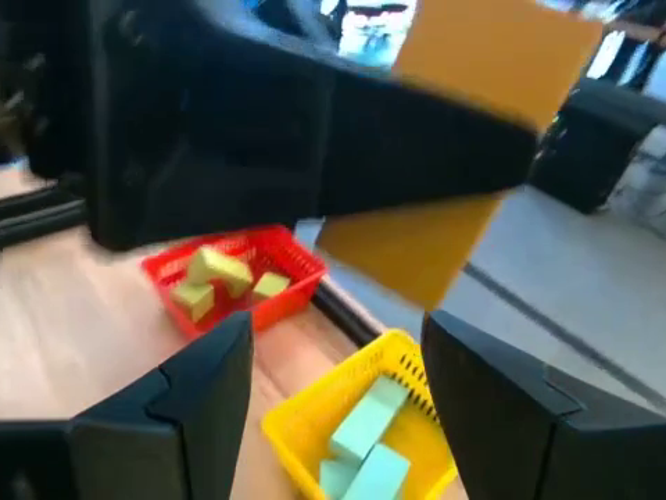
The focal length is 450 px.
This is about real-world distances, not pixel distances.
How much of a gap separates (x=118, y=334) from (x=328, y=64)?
1.351 ft

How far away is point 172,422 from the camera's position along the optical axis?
0.185ft

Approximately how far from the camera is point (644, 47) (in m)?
2.713

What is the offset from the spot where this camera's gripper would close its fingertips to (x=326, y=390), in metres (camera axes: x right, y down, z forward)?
(-0.008, 0.095, 0.255)

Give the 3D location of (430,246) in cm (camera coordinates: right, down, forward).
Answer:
(2.2, -0.1, 10.4)

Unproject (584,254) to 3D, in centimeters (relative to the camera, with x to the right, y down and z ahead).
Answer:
(125.8, 2.5, 234.3)

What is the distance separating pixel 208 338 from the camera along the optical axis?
0.087 meters

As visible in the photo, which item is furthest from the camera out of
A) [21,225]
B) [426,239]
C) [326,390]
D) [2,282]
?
[21,225]

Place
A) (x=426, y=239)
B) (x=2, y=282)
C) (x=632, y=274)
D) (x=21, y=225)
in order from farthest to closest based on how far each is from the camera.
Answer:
(x=632, y=274), (x=21, y=225), (x=2, y=282), (x=426, y=239)

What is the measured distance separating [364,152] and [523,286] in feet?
7.027

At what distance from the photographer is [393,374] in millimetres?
414

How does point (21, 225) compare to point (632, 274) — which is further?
point (632, 274)

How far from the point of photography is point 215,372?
7.2 centimetres

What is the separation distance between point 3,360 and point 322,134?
1.396 ft

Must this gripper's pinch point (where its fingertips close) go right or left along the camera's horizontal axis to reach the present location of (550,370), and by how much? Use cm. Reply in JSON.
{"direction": "right", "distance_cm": 3.3}

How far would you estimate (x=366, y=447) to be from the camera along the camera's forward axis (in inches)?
13.60

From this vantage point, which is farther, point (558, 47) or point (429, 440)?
point (429, 440)

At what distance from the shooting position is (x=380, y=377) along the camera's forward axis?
411 mm

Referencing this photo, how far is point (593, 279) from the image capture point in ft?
7.154

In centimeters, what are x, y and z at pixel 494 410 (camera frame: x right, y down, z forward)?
(2.6, 2.6, 7.5)

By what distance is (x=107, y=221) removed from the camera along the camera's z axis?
81mm

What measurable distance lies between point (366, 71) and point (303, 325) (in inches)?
15.92

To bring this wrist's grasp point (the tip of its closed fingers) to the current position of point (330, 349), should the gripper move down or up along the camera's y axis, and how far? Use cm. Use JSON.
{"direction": "down", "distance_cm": 8.0}

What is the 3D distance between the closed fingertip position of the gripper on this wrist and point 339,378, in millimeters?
277

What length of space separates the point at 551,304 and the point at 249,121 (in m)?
2.135

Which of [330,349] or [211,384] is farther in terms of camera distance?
[330,349]
